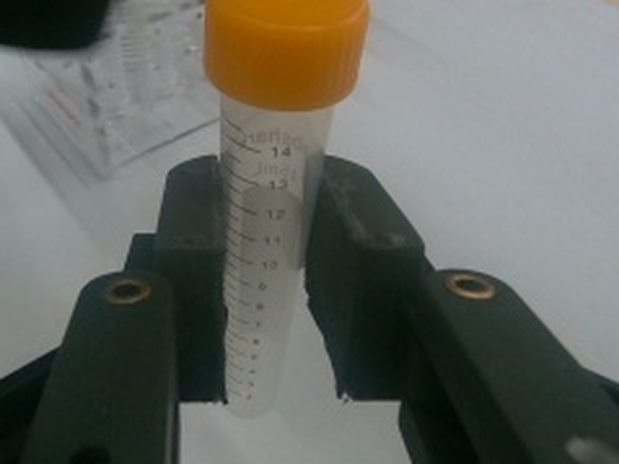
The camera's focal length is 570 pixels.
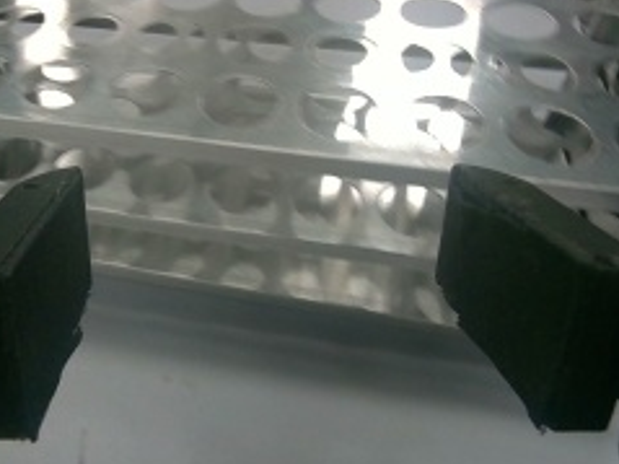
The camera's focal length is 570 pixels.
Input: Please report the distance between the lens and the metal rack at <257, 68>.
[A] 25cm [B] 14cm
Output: B
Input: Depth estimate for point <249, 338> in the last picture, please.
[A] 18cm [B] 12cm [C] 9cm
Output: A
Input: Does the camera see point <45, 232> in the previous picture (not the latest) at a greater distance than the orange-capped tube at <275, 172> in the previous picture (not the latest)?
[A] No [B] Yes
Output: B
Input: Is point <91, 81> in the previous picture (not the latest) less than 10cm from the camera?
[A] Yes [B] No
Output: B
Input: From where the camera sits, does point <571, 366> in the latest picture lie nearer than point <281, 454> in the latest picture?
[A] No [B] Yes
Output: B
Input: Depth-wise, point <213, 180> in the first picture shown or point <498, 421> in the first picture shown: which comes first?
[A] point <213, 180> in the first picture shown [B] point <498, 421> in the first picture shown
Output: B
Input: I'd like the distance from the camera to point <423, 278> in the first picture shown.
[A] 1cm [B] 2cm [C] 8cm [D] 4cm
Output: C
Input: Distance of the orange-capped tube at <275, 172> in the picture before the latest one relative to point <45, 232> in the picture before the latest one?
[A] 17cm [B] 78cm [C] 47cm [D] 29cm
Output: A
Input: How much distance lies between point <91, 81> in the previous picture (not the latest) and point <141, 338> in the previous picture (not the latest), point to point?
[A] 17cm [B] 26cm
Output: A
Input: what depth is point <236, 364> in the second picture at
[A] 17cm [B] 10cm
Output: A
